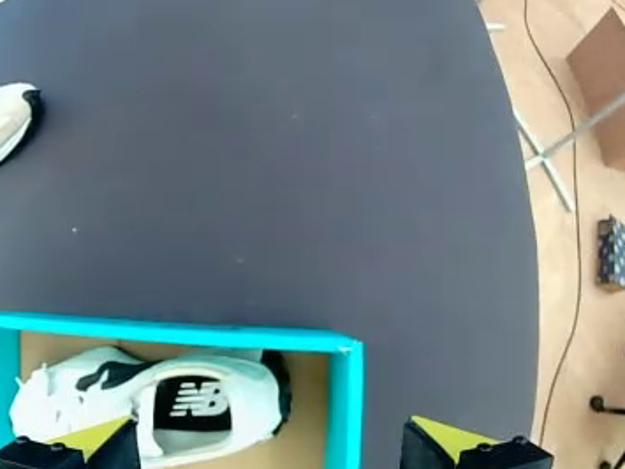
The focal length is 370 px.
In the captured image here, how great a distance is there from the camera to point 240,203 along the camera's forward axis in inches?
14.61

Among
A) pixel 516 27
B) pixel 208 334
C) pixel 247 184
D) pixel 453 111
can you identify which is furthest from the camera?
pixel 516 27

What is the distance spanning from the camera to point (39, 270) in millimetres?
347

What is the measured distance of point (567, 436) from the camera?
3.314 feet

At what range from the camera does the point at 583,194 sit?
1.232 meters

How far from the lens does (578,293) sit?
3.734ft

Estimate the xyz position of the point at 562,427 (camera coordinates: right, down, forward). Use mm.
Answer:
(961, 664, 1019)

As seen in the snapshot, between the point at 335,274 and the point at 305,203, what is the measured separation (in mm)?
76

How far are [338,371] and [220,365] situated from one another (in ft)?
0.292

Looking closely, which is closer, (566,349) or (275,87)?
(275,87)

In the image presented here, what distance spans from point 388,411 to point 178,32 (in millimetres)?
519

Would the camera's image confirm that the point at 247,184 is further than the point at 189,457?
Yes

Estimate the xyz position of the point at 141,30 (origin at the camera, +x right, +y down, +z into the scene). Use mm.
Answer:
(-226, -295, 427)

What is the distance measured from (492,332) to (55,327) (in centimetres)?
39.5

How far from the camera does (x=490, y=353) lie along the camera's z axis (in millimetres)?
346

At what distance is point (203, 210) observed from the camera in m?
0.368

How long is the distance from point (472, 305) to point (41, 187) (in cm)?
51.7

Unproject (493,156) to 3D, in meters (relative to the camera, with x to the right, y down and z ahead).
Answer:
(0.214, -0.097, 0.397)

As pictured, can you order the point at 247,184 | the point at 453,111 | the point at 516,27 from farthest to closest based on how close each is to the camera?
the point at 516,27 > the point at 453,111 > the point at 247,184

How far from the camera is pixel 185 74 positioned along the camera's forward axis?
0.408m

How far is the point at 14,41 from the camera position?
43.5 centimetres

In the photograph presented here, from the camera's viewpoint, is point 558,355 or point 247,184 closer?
point 247,184

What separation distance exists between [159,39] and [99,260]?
0.302 m
